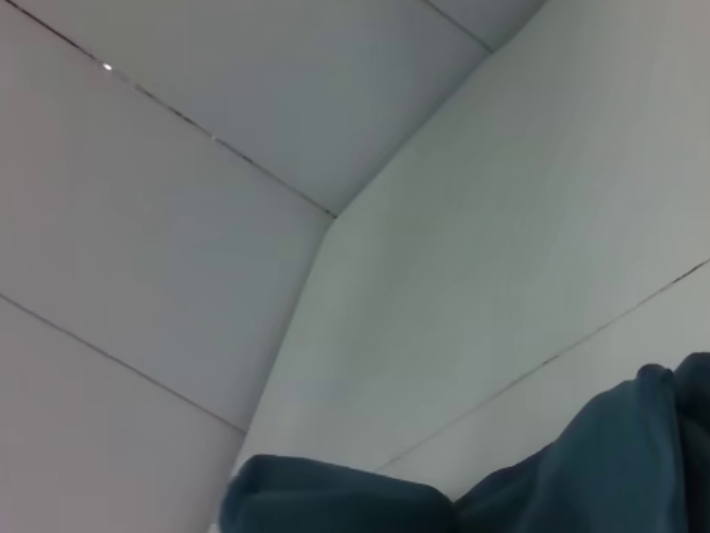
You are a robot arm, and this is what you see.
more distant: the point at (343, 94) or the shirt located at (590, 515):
The point at (343, 94).
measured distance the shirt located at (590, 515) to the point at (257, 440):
27.3 in.
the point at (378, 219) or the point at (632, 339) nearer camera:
The point at (632, 339).
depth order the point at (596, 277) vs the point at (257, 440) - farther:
The point at (257, 440).
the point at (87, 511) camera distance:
39.6 in.
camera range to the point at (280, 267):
48.9 in.
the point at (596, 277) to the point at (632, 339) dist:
3.2 in.
